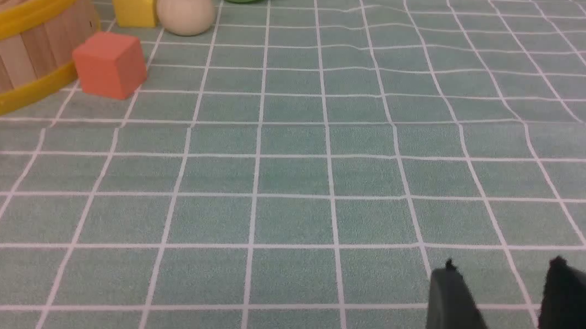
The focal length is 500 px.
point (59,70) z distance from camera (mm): 389
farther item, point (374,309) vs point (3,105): point (3,105)
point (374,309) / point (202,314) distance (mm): 82
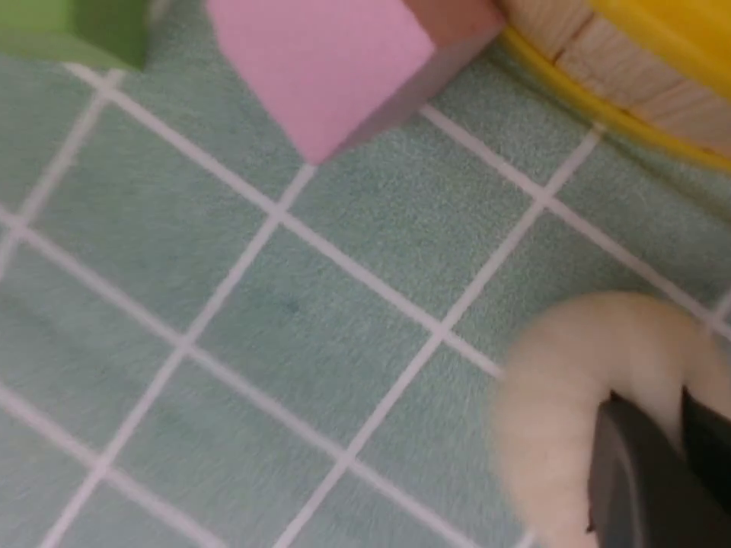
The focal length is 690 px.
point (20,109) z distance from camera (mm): 186
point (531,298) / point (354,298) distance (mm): 44
